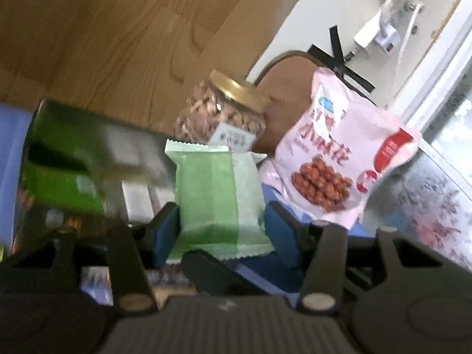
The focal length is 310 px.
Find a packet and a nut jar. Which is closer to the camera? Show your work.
Packet: pixel (326, 167), depth ≈ 49.9 cm
Nut jar: pixel (224, 109), depth ≈ 38.5 cm
Comparison: 38.5 < 49.9
Closer: nut jar
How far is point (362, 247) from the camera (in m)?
0.088
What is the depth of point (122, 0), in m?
0.331
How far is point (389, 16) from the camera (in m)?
0.448
